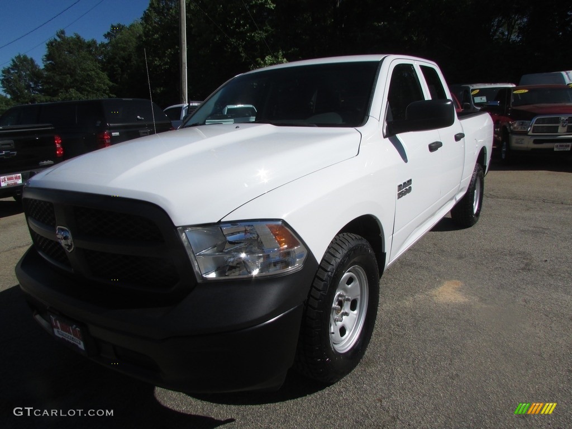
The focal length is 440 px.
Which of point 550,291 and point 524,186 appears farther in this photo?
point 524,186

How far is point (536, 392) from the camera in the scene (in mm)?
2332

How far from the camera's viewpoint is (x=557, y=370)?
2.52 metres

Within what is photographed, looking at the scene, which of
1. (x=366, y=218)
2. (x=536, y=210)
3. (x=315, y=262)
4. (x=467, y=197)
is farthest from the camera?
(x=536, y=210)

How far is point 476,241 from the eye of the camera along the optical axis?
484 centimetres

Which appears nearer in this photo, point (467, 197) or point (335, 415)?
point (335, 415)

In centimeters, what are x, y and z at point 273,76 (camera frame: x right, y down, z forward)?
(-10, -110, 351)

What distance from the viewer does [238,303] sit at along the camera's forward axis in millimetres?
1720

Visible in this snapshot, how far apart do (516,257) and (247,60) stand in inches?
807

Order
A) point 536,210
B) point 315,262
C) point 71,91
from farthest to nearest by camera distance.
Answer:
point 71,91 → point 536,210 → point 315,262

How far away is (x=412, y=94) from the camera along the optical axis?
11.8 feet

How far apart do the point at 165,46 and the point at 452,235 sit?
91.3ft

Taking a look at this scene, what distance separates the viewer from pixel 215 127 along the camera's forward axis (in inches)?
125

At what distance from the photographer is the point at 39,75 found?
64.1 meters

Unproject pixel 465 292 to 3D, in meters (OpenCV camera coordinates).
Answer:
(1.45, 0.64, 3.56)

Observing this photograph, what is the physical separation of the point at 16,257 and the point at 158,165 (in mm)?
3566

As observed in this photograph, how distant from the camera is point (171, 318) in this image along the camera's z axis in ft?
5.64

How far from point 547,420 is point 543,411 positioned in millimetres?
69

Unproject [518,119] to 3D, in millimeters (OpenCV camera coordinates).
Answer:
(5205, -2136, 9836)

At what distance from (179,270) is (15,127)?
633 centimetres

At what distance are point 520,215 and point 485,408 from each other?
4.36m

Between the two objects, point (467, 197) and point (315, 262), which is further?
point (467, 197)

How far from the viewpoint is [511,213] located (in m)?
6.04
